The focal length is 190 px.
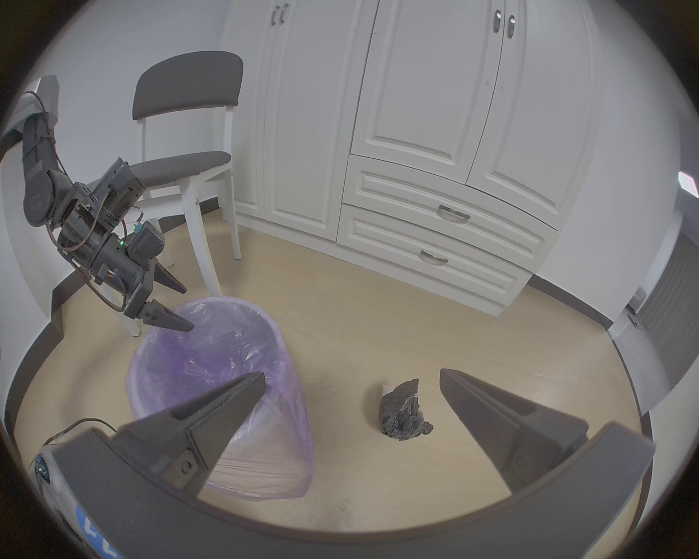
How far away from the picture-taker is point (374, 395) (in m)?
0.42

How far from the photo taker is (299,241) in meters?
0.90

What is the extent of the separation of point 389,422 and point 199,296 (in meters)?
0.68

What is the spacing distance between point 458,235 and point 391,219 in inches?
9.59

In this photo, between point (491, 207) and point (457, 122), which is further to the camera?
point (491, 207)

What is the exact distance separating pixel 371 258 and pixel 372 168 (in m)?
0.36

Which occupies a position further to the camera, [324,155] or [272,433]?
[324,155]

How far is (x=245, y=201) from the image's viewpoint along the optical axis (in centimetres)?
86.7

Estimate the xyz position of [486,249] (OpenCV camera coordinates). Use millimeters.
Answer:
(486, -108, 575)

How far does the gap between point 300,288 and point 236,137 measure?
2.578ft

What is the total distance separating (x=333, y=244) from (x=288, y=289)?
0.969ft

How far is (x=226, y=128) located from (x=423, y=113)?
24.23 inches

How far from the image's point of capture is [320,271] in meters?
0.78

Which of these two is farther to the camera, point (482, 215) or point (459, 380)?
point (482, 215)

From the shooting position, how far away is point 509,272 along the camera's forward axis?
1.907 ft

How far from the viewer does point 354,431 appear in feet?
1.14

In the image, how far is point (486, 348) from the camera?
0.58 meters

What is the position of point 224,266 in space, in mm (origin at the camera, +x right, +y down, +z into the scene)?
(-524, -57, 698)

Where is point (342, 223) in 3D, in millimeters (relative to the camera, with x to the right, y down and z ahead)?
(-29, -230, 748)

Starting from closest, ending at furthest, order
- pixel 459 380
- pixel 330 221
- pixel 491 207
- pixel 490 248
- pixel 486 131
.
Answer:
1. pixel 459 380
2. pixel 486 131
3. pixel 491 207
4. pixel 490 248
5. pixel 330 221

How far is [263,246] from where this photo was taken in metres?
0.85

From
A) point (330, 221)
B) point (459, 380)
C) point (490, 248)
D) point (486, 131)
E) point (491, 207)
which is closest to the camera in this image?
point (459, 380)

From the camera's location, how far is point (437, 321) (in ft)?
2.13
